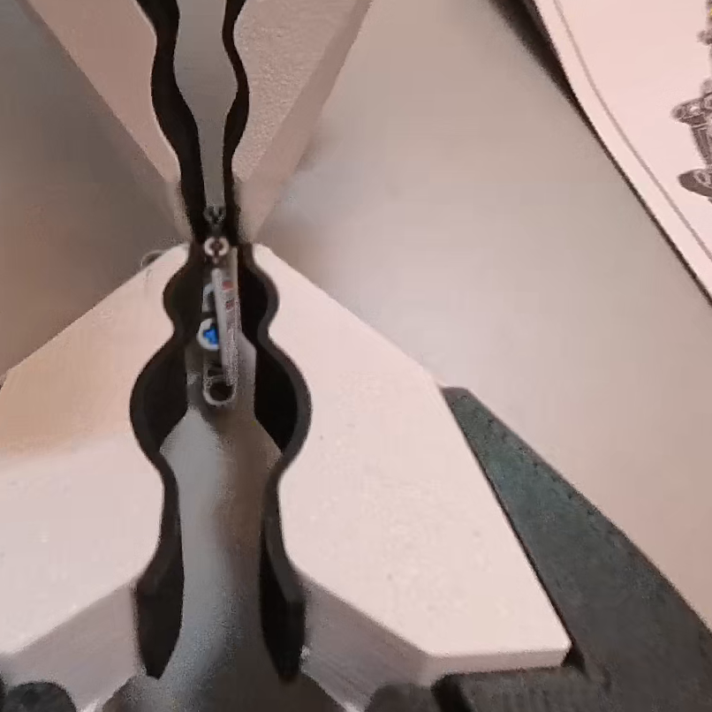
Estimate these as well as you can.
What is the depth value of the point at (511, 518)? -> 8.2 cm.
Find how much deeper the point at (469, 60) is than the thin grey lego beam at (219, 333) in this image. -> 5.2 cm.
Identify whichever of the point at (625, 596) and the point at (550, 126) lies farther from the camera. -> The point at (550, 126).
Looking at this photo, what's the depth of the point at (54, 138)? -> 18.4 cm.
